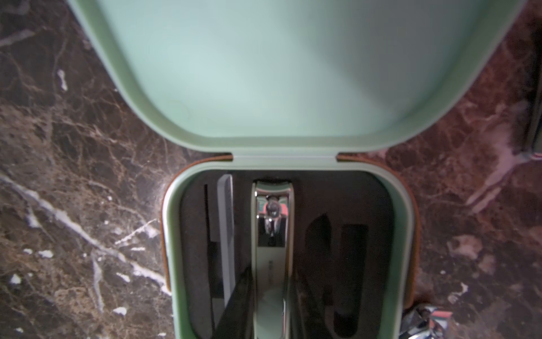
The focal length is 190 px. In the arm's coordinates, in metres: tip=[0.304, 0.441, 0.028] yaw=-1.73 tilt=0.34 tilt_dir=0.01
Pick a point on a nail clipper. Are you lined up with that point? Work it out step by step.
Nail clipper: at (271, 264)
Where the gripper would land: (269, 282)
Offset right in the picture ~ 0.001 m
Offset up in the picture ~ 0.014 m
Picture right, in the arm's axes = (cos(yaw), sin(yaw)) = (cos(-1.73), sin(-1.73)) = (-0.159, -0.987)
Picture up, in the arm's axes = (-sin(yaw), cos(yaw)) = (0.987, -0.159)
Move = offset right * picture right + offset up * picture up = 0.001 * (-0.159, -0.987) + 0.014 * (0.987, -0.159) = (0.014, -0.003) m
Goal = tip + move = (0.304, 0.441) + (0.014, -0.003) = (0.318, 0.438) m
Distance to move = sqrt(0.014**2 + (-0.003)**2) = 0.014 m
Lined up (within 0.02 m)? 0.014 < 0.02, so yes
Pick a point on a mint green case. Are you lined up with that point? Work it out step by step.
Mint green case: at (402, 234)
Where the gripper would land: (269, 282)
Offset right in the picture ~ 0.063 m
Offset up in the picture ~ 0.024 m
Picture right, in the arm's axes = (cos(yaw), sin(yaw)) = (cos(-1.73), sin(-1.73)) = (-0.159, -0.987)
Picture up, in the arm's axes = (-sin(yaw), cos(yaw)) = (0.987, -0.159)
Move = offset right * picture right + offset up * picture up = 0.063 * (-0.159, -0.987) + 0.024 * (0.987, -0.159) = (0.014, -0.066) m
Goal = tip + move = (0.304, 0.441) + (0.014, -0.066) = (0.318, 0.375) m
Distance to move = sqrt(0.014**2 + (-0.066)**2) = 0.067 m
Lined up (within 0.02 m)? 0.067 >= 0.02, so no
